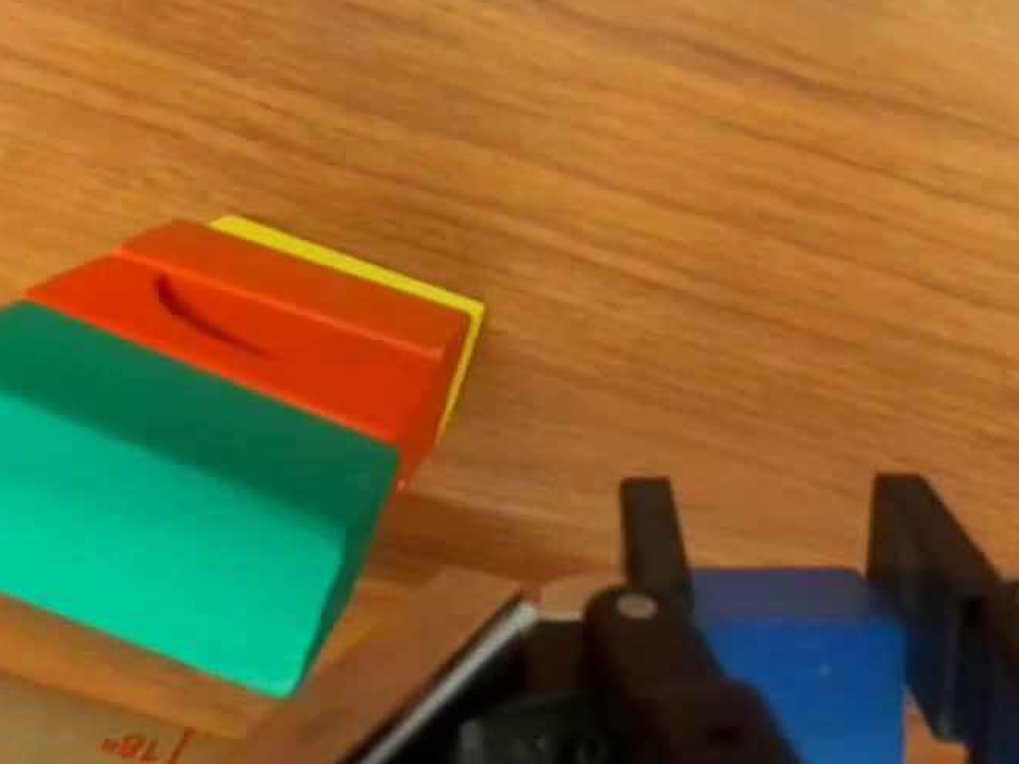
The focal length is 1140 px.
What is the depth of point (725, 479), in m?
0.262
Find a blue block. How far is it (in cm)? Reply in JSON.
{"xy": [800, 624], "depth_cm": 15.3}
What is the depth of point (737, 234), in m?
0.244
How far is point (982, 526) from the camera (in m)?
0.260
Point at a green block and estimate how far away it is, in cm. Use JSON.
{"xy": [106, 484], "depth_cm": 14.6}
